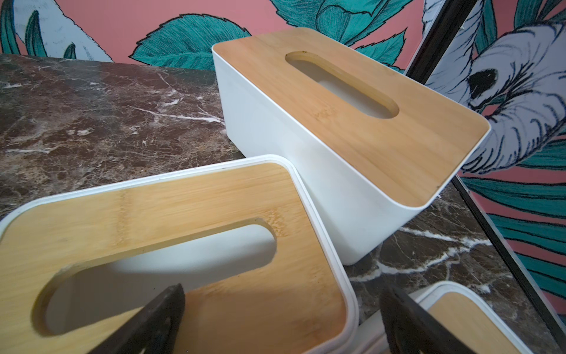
To bring the tool in line with the bamboo-lidded box at (183,229), nudge it left.
In this camera frame, the fingers aim at the bamboo-lidded box at (183,229) once they move up.
